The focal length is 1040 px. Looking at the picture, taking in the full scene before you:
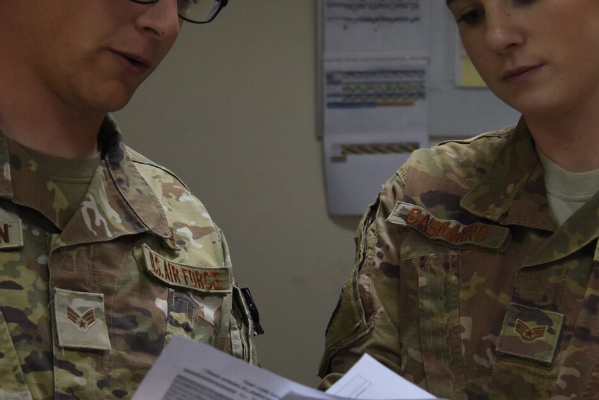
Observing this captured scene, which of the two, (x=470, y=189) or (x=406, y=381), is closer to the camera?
(x=406, y=381)

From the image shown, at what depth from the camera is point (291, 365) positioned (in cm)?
313

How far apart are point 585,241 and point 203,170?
6.25 feet

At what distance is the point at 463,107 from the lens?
3.12m

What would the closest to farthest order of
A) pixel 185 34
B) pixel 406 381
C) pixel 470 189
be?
1. pixel 406 381
2. pixel 470 189
3. pixel 185 34

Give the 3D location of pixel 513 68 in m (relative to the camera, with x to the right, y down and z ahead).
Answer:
(0.27, -0.16, 1.32)

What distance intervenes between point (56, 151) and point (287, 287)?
1.88 meters

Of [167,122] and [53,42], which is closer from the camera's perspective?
[53,42]

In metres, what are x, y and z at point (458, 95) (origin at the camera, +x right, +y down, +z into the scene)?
(0.46, -0.31, 3.12)

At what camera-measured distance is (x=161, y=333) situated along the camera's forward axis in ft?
4.15

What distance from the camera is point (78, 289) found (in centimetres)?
121

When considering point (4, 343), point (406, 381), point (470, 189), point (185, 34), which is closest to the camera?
point (406, 381)

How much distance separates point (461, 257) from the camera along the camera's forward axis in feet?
4.59

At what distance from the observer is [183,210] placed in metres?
1.46

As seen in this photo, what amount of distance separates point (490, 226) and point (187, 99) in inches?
71.5

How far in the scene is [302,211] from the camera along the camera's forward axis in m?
3.13

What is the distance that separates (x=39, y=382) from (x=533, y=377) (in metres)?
0.60

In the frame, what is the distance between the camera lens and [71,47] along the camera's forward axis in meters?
1.21

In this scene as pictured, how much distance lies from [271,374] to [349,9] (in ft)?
7.96

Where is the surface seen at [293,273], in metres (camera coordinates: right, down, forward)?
(-0.02, 0.22, 3.13)

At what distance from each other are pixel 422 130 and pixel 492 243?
175 centimetres

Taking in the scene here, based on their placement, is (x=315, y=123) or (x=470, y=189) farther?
(x=315, y=123)

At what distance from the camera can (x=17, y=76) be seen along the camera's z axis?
127 centimetres
